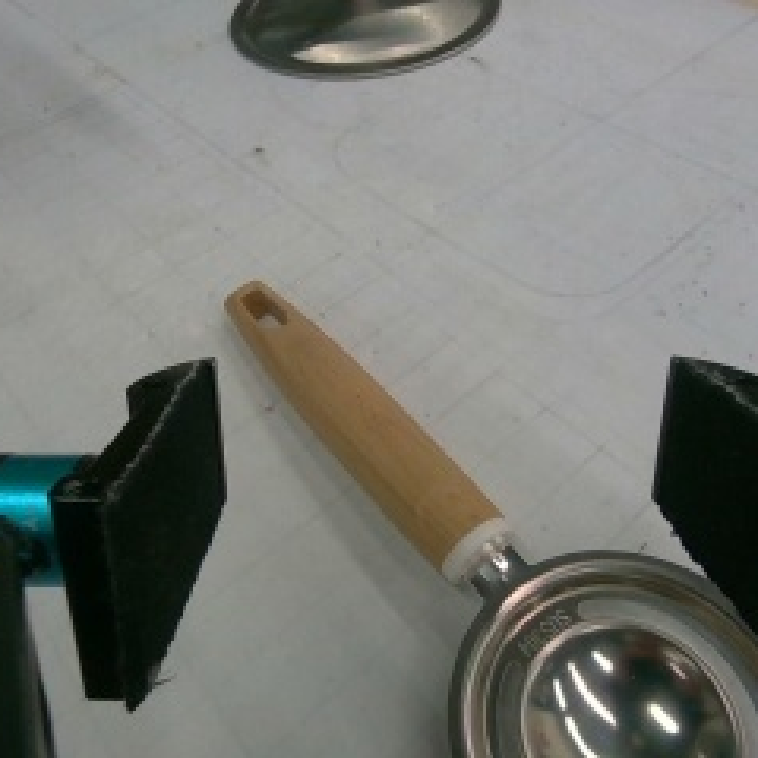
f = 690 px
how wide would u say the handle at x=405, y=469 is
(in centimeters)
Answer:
about 2.1 centimeters
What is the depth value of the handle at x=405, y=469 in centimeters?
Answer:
about 17.1 centimeters
